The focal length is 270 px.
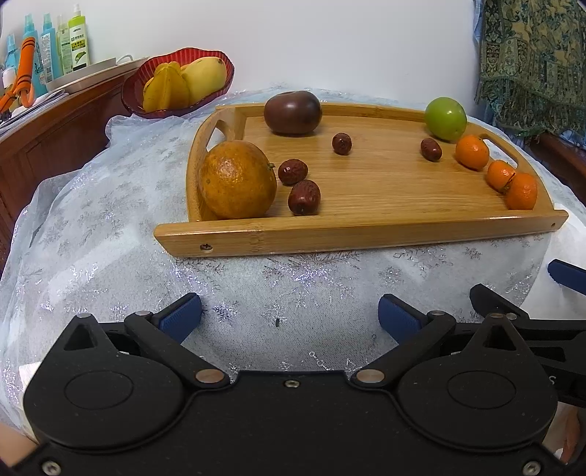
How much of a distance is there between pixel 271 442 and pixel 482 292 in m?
0.15

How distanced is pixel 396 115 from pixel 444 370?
381 mm

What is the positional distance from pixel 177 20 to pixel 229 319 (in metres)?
0.72

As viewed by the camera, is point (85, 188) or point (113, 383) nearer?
point (113, 383)

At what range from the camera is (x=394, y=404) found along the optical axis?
49 mm

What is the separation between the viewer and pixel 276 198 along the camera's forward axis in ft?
0.68

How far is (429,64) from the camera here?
590 millimetres

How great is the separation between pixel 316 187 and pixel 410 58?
66.6 centimetres

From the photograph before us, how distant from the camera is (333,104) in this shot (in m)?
0.35

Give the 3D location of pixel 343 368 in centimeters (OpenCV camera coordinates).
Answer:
(2.7, 7.1, 12.5)

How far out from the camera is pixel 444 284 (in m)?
0.16

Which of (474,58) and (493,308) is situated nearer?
(493,308)

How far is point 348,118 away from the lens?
34.8 cm

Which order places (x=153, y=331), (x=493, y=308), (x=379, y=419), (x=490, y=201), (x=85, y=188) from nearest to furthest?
(x=379, y=419) → (x=153, y=331) → (x=493, y=308) → (x=490, y=201) → (x=85, y=188)

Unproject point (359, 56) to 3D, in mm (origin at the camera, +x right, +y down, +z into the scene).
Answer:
(177, -451, 592)

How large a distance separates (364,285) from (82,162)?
46.0 cm

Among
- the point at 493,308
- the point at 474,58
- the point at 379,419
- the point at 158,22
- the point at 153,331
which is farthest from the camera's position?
the point at 474,58

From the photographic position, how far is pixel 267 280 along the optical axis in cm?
16.4

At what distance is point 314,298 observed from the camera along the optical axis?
0.15 metres

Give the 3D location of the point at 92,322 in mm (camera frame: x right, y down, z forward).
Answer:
(-71, 33, 74)

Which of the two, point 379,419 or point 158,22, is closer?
point 379,419

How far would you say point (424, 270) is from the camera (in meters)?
0.17

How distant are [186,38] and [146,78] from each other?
209 mm
